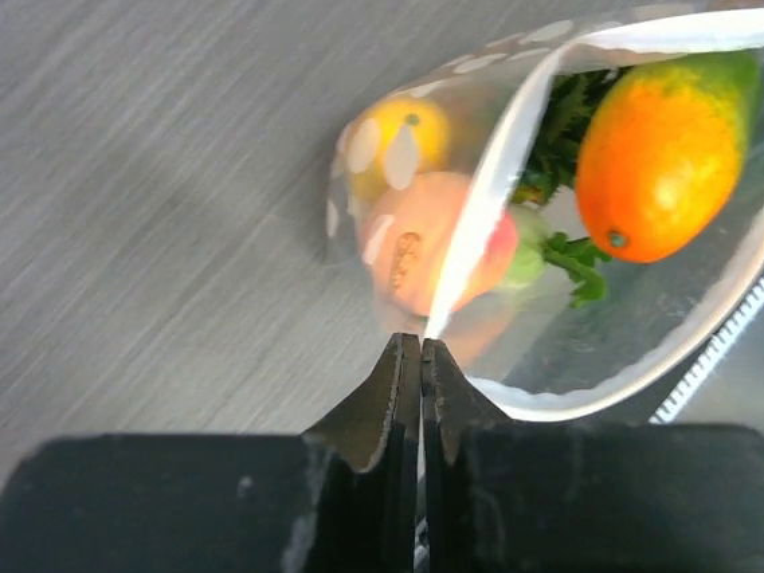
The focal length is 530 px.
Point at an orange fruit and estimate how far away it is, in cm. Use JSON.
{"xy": [666, 137], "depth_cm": 18.0}
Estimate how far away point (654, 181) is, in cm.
18.0
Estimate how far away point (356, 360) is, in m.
0.396
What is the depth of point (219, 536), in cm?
3.0
